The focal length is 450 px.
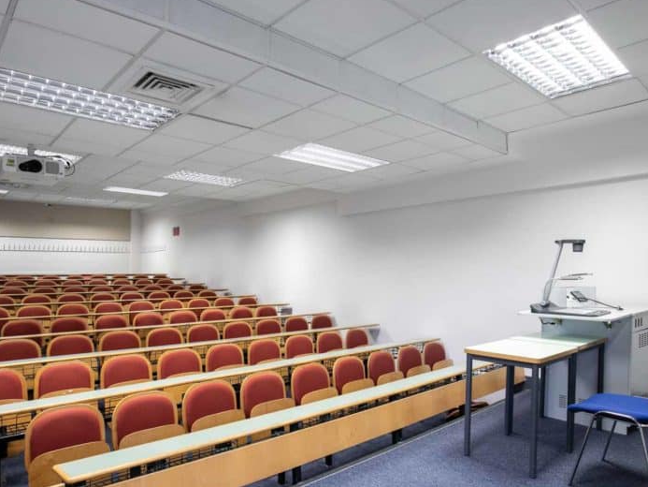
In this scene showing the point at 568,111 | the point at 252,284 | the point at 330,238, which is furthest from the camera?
the point at 252,284

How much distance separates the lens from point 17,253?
39.2 feet

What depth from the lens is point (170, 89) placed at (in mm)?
3482

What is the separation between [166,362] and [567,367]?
12.3 feet

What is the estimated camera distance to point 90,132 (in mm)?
4768

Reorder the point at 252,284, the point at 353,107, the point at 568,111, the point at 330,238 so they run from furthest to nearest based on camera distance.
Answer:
1. the point at 252,284
2. the point at 330,238
3. the point at 568,111
4. the point at 353,107

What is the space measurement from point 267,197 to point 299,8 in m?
7.06

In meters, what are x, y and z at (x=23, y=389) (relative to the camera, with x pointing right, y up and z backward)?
(-2.35, -1.14, -3.26)

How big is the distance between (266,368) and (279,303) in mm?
5169

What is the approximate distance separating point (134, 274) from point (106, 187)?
4.31 metres

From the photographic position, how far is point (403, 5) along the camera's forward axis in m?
2.79

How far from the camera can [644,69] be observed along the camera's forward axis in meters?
3.86

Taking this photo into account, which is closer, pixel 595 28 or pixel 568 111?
pixel 595 28

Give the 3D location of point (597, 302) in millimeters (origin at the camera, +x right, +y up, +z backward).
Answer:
(2709, -590, -4741)

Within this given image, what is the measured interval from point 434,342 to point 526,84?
3.36 metres

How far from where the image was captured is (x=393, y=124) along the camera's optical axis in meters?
4.45

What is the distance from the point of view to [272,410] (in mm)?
3471

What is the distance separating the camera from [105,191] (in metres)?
9.49

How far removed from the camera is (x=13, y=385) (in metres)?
3.25

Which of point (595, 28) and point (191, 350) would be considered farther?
point (191, 350)

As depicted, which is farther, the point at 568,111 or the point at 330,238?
the point at 330,238

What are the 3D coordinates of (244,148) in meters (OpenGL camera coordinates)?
(-0.98, 1.14, -5.35)

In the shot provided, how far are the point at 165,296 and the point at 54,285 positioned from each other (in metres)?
2.78
